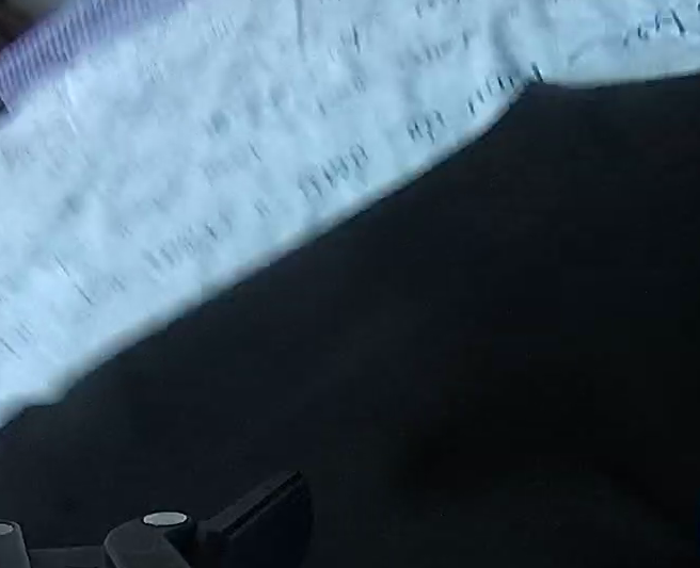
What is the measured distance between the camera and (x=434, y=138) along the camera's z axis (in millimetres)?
310

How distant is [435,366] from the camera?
212mm

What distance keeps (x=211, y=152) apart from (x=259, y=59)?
0.352 feet

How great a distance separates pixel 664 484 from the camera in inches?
6.11

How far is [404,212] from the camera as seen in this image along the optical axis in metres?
0.269

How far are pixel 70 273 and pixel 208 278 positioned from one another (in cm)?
12.7

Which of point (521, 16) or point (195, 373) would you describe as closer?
point (195, 373)

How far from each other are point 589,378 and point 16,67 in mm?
1302

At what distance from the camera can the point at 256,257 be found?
1.031 ft

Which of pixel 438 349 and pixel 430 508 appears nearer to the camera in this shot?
pixel 430 508

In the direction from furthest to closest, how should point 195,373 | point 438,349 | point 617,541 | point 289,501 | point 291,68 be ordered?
1. point 291,68
2. point 195,373
3. point 438,349
4. point 617,541
5. point 289,501

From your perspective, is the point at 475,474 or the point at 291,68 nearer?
the point at 475,474

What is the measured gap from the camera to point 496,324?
21.2 centimetres

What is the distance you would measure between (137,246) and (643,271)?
264 millimetres

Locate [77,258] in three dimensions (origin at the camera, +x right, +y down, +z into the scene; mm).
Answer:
(-151, -14, 421)

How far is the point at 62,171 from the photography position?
1.840 feet

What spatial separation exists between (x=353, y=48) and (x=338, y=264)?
201 mm

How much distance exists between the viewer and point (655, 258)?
196 millimetres

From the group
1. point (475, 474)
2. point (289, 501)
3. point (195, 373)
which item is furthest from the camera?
point (195, 373)

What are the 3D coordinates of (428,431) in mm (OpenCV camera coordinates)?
(19, 37, 198)

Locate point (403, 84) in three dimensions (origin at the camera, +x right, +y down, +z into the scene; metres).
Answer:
(0.023, -0.091, 0.358)

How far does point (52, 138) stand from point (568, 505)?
0.607 m

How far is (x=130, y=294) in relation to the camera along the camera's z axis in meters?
0.354
